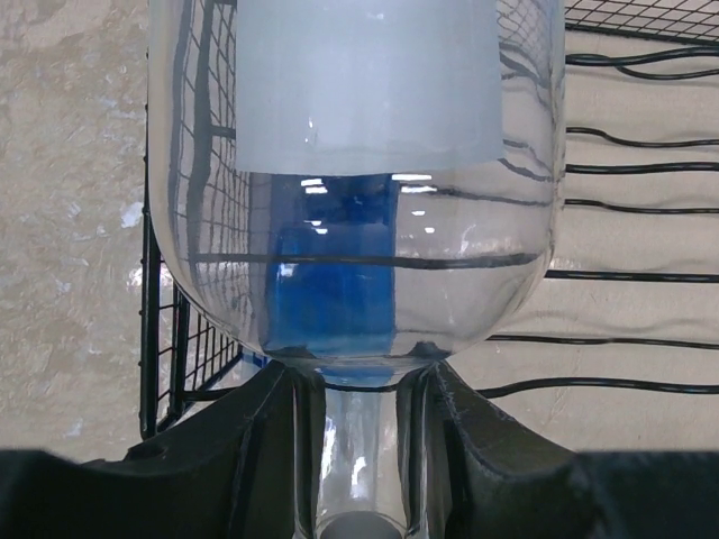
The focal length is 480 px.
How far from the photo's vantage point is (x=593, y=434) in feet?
0.938

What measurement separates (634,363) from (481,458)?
0.274 metres

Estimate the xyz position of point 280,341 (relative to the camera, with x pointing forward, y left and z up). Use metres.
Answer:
(0.108, 0.017, -0.016)

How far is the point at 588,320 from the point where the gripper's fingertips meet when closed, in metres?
0.194

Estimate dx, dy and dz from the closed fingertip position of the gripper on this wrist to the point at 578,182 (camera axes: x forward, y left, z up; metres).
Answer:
(0.133, -0.130, 0.078)

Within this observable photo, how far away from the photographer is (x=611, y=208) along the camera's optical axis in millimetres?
283

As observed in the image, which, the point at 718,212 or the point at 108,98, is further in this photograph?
the point at 718,212

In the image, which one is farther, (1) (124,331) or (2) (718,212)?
(2) (718,212)

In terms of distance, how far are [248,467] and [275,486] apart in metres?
0.023

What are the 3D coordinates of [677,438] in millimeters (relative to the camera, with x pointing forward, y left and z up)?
(290, -202, -107)

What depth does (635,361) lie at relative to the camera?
0.287 m

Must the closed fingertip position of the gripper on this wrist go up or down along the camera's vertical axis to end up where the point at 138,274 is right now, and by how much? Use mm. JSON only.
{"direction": "up", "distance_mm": 23}

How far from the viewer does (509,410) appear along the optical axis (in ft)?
0.926

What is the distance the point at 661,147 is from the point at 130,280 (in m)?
0.320

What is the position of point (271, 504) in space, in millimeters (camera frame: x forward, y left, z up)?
(94, 17, -46)

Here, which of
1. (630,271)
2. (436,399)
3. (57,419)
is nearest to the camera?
(436,399)

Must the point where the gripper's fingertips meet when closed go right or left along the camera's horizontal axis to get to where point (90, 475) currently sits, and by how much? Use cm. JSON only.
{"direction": "left", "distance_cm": 2.4}

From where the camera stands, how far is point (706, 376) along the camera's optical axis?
0.291m

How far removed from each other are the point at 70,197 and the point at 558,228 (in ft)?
0.895

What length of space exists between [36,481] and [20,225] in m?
0.276

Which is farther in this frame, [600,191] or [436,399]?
[600,191]

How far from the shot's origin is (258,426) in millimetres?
87

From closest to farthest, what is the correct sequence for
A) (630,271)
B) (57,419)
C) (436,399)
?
1. (436,399)
2. (57,419)
3. (630,271)

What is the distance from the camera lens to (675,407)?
290mm

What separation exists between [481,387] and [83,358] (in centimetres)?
22.1

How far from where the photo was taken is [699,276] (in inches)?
11.40

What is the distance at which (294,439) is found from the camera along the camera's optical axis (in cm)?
11.6
